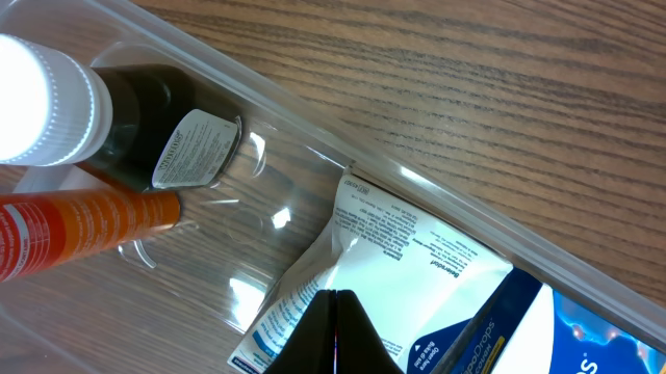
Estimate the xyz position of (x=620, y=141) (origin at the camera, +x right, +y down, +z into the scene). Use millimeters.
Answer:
(156, -24, 179)

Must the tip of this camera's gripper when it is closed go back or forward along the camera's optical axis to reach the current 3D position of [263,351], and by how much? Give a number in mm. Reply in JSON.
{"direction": "forward", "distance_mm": 52}

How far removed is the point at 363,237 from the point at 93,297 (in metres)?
0.168

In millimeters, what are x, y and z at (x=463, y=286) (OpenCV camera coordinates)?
(58, 44, 147)

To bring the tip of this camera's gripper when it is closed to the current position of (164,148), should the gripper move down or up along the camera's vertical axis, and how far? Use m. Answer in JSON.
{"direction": "up", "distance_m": 0.048}

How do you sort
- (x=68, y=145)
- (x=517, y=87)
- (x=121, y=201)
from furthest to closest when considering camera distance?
(x=517, y=87) > (x=121, y=201) > (x=68, y=145)

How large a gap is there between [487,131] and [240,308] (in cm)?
17.0

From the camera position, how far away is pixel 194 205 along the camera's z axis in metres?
0.192

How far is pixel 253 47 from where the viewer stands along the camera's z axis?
18.6cm

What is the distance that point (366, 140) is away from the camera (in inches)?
7.31

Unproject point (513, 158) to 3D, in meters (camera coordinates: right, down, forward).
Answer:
(0.100, -0.015, 0.183)

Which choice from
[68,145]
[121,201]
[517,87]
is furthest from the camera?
[517,87]

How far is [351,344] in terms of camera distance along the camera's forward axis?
0.063 m

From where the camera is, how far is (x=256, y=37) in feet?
0.609

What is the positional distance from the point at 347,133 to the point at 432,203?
0.061 m

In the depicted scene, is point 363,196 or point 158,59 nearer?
point 363,196

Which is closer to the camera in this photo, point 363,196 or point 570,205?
point 363,196

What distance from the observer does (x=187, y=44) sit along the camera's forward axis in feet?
0.615

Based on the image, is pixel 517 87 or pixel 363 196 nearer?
pixel 363 196

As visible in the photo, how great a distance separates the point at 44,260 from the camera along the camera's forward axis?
0.109 m

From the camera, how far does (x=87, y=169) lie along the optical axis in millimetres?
109

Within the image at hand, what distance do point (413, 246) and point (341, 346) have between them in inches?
3.63

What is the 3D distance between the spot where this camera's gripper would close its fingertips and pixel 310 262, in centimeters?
7.7

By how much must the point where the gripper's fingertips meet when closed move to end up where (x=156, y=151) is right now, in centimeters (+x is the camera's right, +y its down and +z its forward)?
(-6.0, -4.7, 2.2)

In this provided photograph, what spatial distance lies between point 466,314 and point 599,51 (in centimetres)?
15.5

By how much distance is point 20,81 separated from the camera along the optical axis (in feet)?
0.237

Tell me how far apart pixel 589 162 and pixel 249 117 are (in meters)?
0.187
